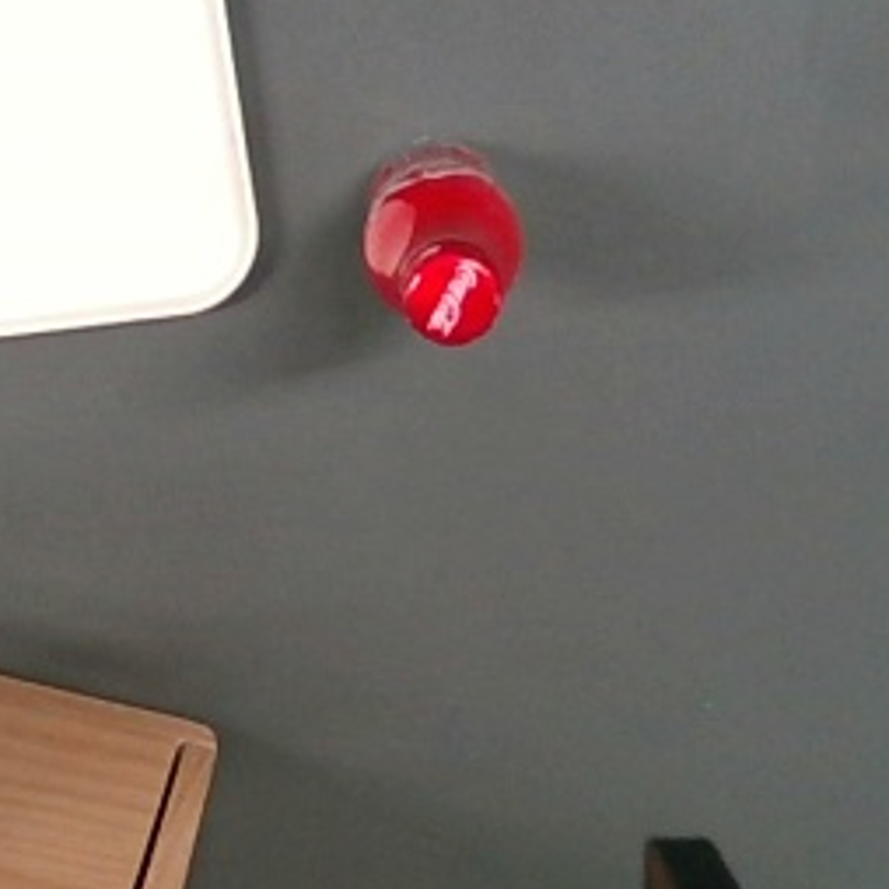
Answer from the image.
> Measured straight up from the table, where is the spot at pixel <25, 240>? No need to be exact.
Around 0 mm
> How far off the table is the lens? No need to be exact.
Around 544 mm
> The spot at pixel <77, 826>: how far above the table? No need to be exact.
Around 97 mm
